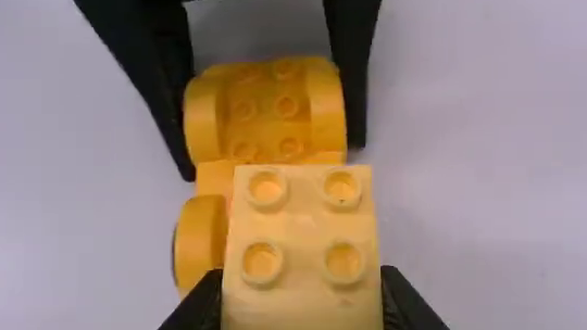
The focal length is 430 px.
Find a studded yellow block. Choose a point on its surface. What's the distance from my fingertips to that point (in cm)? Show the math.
Where the fingertips would meet: at (306, 292), depth ≈ 9.5 cm
Studded yellow block: at (300, 282), depth ≈ 8.5 cm
Ahead = object depth - fingertip depth = 8.5 - 9.5 = -1.0 cm
Right of the fingertips ≈ -0.1 cm
Down from the fingertips ≈ -0.6 cm
Distance = √(ahead² + right² + down²) = √((-1.0)² + (-0.1)² + (-0.6)²) = 1.2 cm
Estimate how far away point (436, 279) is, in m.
0.147
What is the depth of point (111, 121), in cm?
18.4
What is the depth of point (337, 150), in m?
0.149
